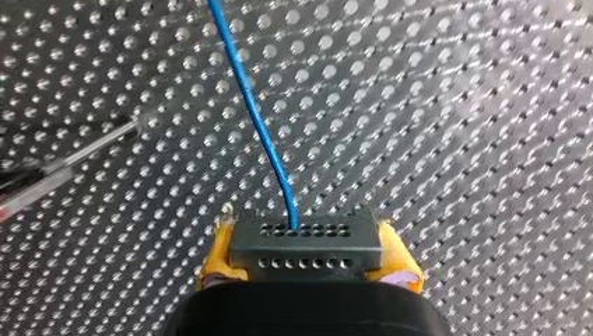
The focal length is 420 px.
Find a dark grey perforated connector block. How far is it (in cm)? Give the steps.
Location: (327, 251)
Edge pixels: (229, 247), (379, 243)
Size in the image = √((379 − 229)² + (247 − 243)²) = 150 px
Real size ≈ 4.0 cm
Distance from the camera = focal length × real size / size in the image = 420 × 4.0 / 150 = 11.2 cm
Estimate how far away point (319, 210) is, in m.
0.35
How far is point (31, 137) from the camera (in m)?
0.35
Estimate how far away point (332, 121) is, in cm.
31.5
